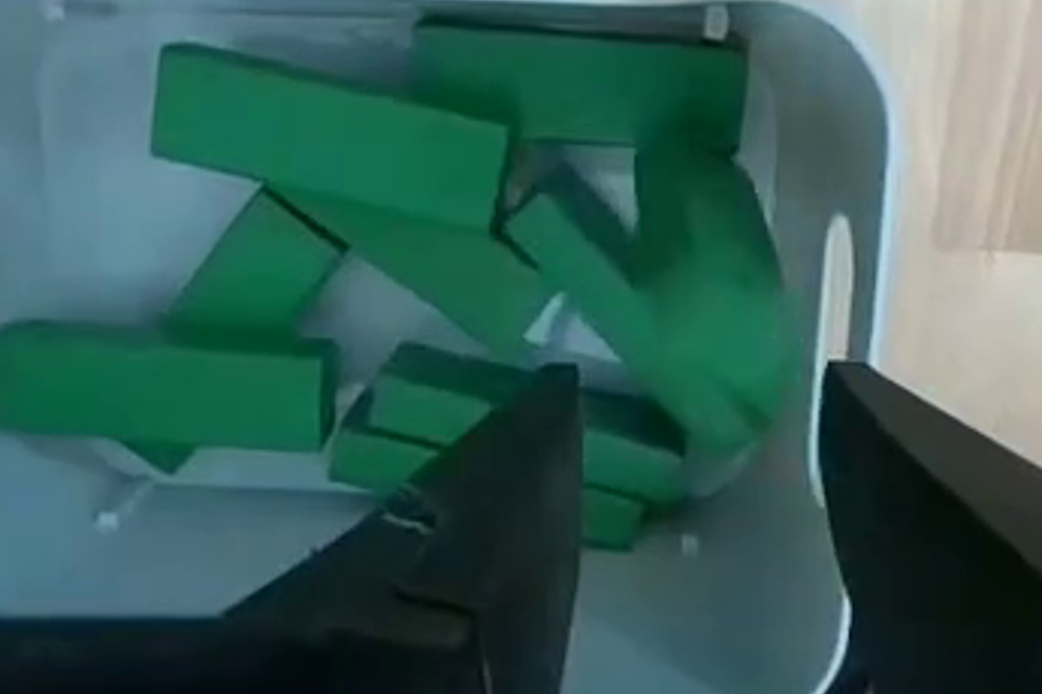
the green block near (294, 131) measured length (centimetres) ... 8
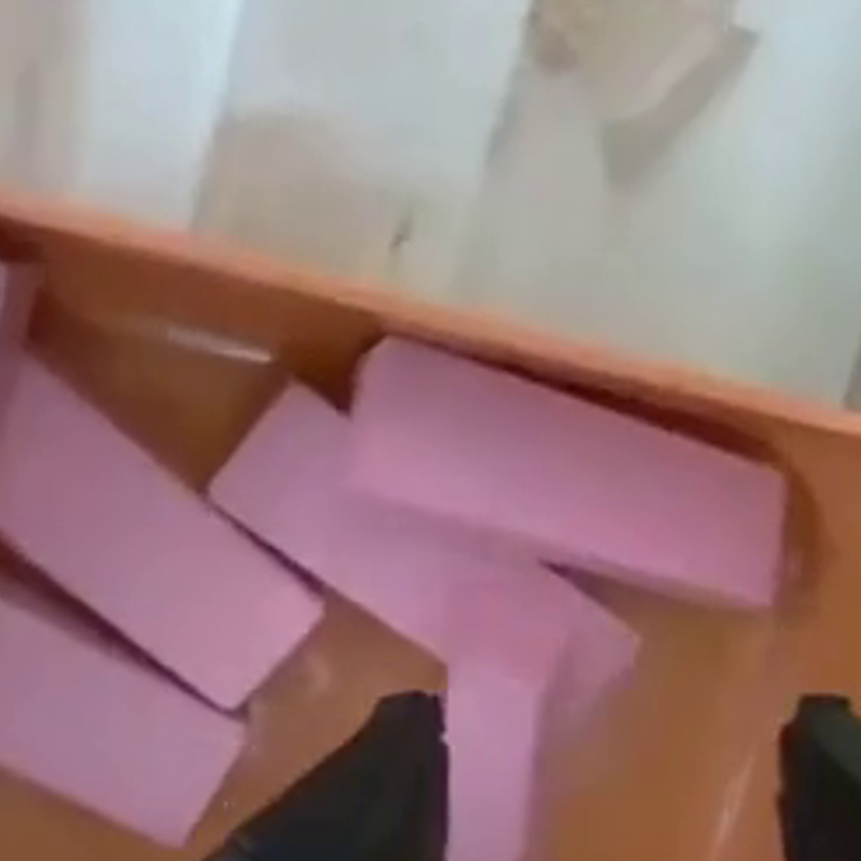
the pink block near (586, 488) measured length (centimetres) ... 7
